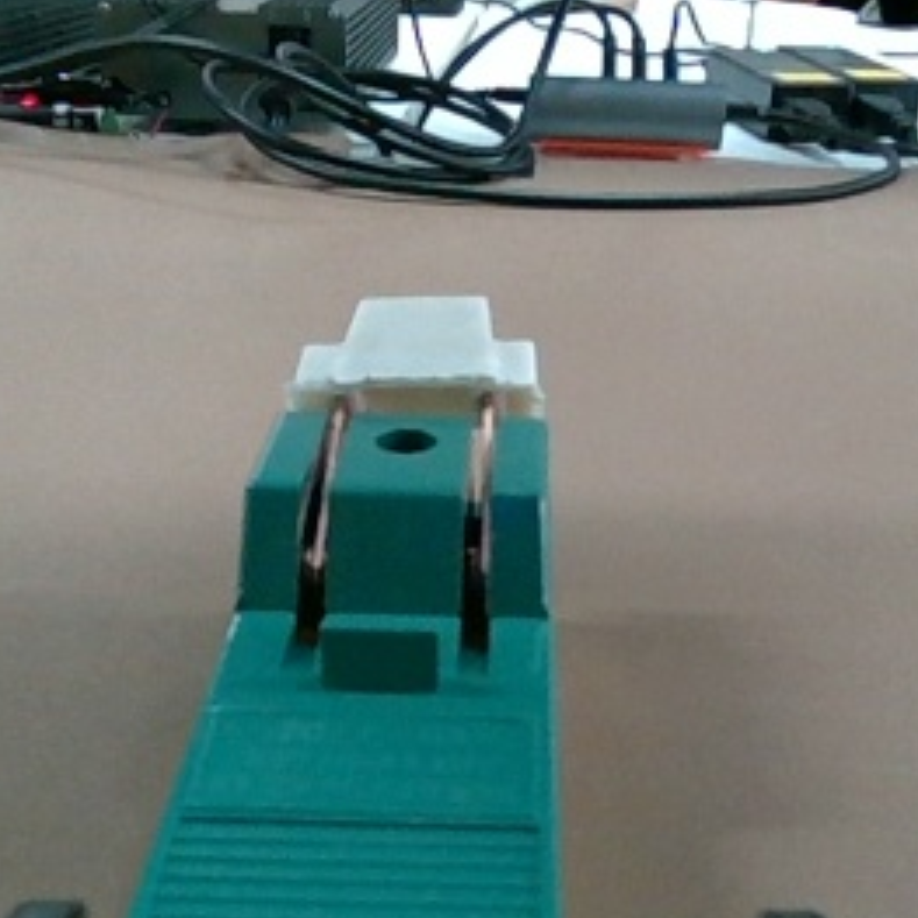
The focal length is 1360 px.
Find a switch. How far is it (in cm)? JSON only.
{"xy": [340, 863], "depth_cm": 13.9}
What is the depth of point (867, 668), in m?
0.230
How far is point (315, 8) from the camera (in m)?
0.649
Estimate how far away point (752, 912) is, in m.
0.175
